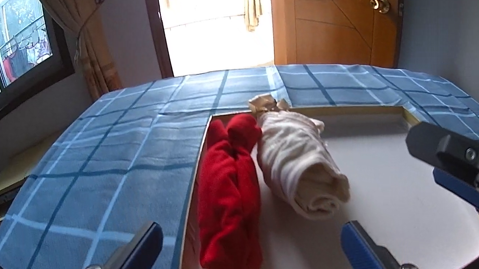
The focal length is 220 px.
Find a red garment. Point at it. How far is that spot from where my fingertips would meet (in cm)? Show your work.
Where the fingertips would meet: pixel (251, 218), depth ≈ 13.1 cm
Red garment: pixel (230, 198), depth ≈ 14.4 cm
Ahead = object depth - fingertip depth = 14.4 - 13.1 = 1.3 cm
Right of the fingertips ≈ -1.4 cm
Down from the fingertips ≈ -1.0 cm
Total distance = √(ahead² + right² + down²) = √(1.3² + (-1.4)² + (-1.0)²) = 2.2 cm
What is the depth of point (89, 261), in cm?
15.1
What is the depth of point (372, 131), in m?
0.270
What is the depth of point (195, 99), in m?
0.391
